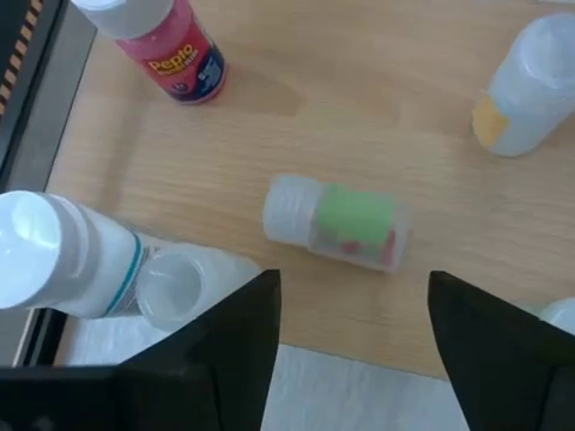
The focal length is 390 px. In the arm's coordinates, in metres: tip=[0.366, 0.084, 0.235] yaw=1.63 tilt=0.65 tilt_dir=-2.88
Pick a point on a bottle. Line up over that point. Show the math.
Bottle: at (555, 66)
Spot straight below the gripper: (369, 307)
Offset right in the picture ≈ 0.072 m
Offset up in the picture ≈ 0.079 m
Picture right, in the arm's axes = (cos(yaw), sin(yaw)) = (cos(1.63), sin(1.63)) = (-0.059, 0.998)
Picture up, in the arm's axes = (-sin(yaw), cos(yaw)) = (-0.998, -0.059)
Move = offset right × picture right + offset up × picture up = 0.072 × (-0.059, 0.998) + 0.079 × (-0.998, -0.059) = (-0.083, 0.067) m
Goal = tip + move = (0.366, 0.084) + (-0.083, 0.067) = (0.283, 0.151) m
Length of the move = √((-0.083)² + 0.067²) = 0.107 m
Already lined up (within 0.02 m)? 0.107 ≥ 0.02, so no
